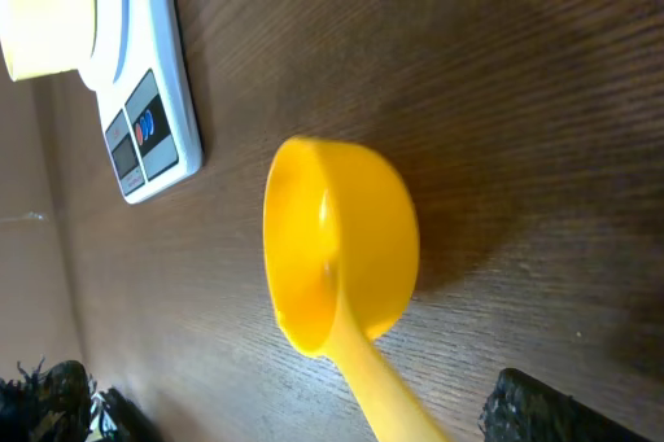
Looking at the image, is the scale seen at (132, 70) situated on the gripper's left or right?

The scale seen at (132, 70) is positioned to the gripper's left.

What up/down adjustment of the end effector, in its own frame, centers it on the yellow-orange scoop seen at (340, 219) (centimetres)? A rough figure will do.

For the arm to point straight at the yellow-orange scoop seen at (340, 219), its up/down shift in the gripper frame is 3 cm up.

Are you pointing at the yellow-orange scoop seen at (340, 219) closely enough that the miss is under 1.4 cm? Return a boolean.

false

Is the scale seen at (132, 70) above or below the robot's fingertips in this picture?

The scale seen at (132, 70) appears above the robot's fingertips in the picture.

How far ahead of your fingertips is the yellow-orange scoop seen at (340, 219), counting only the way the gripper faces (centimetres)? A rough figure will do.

Along the gripper's pointing direction, the yellow-orange scoop seen at (340, 219) lies ahead of the fingertips by 2 cm.

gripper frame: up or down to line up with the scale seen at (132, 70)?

To aim directly at the scale seen at (132, 70), the end effector must shift, in its own frame, up.

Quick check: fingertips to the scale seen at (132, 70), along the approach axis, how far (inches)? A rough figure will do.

The approach-axis offset between the TCP and the scale seen at (132, 70) is 8 in.

